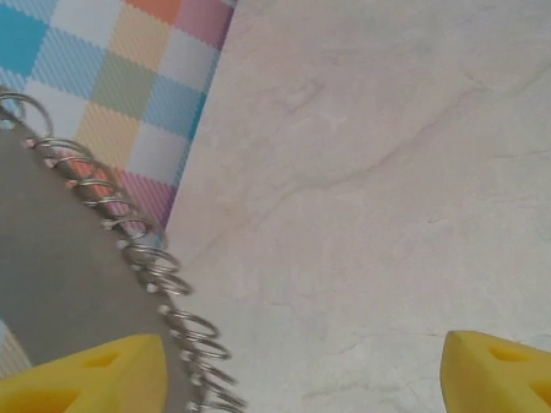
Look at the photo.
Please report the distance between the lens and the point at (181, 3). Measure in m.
It's roughly 0.823 m from the lens.
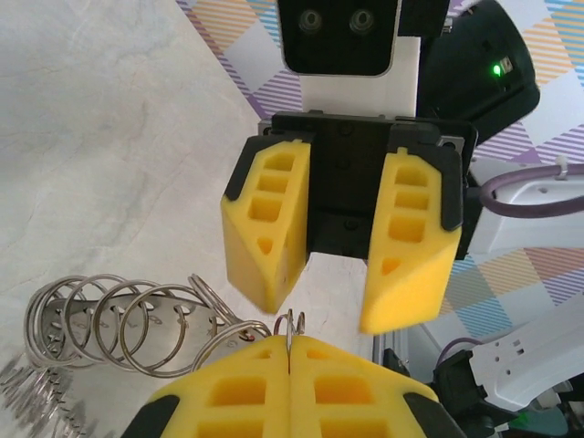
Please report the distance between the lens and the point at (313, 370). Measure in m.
It's roughly 0.071 m from the lens.
